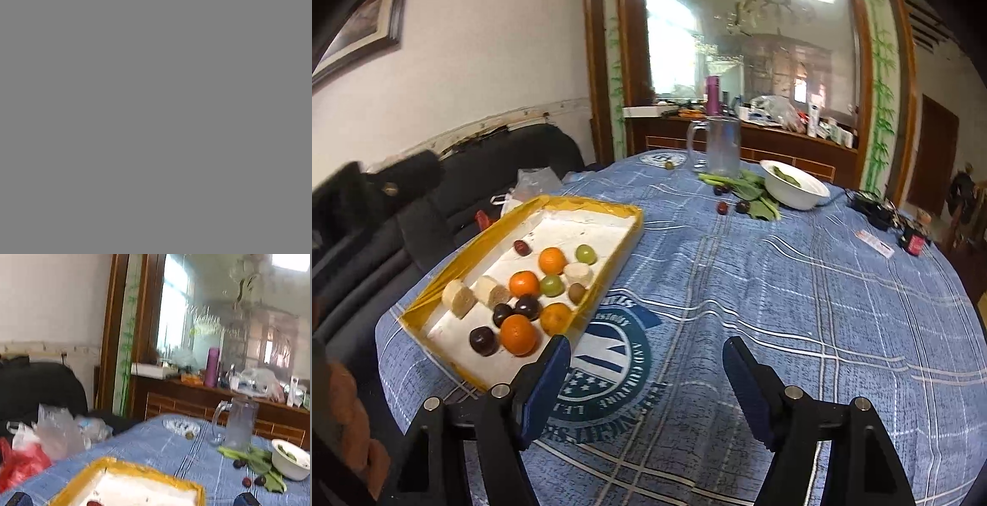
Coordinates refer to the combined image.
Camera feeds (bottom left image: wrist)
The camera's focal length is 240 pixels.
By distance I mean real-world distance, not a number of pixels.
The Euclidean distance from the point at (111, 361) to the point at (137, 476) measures 53.3 in.
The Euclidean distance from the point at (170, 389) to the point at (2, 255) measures 49.6 in.
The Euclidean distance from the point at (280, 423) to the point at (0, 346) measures 61.5 in.
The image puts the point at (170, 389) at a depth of 54.8 in.
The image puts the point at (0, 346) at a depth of 42.7 in.
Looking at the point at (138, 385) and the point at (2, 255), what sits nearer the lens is the point at (2, 255).
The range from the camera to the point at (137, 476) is 15.0 in.
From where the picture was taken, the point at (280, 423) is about 44.8 in away.
